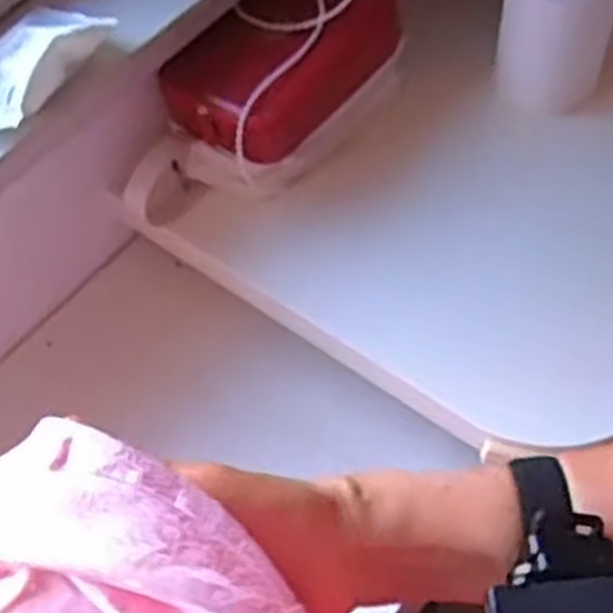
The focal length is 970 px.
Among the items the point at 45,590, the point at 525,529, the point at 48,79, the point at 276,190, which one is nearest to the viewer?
the point at 45,590

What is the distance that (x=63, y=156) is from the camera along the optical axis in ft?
2.619

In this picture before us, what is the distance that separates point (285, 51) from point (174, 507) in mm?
532

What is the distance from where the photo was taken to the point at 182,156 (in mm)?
821

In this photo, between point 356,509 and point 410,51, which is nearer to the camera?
point 356,509

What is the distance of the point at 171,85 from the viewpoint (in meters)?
0.768

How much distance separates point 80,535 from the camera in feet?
1.084

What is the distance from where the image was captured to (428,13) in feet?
2.727

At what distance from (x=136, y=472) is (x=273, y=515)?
0.055 meters

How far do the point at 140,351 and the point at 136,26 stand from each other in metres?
0.276

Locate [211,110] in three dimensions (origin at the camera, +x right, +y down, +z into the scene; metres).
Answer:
(-0.074, -0.154, 0.771)

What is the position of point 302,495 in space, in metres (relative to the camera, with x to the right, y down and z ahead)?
(-0.001, 0.072, 0.373)

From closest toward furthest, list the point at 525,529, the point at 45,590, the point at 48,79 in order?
the point at 45,590, the point at 525,529, the point at 48,79

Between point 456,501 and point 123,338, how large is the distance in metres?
0.516

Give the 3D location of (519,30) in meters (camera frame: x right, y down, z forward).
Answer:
(0.181, -0.235, 0.821)

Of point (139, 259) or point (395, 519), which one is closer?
point (395, 519)

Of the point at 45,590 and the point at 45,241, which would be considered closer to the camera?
the point at 45,590

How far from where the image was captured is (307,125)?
79.5cm

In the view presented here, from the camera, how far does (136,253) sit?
0.866 metres

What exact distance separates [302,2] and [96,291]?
1.007 ft

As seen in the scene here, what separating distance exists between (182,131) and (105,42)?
106 millimetres

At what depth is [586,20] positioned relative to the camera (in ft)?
2.668

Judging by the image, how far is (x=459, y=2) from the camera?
82.4 cm
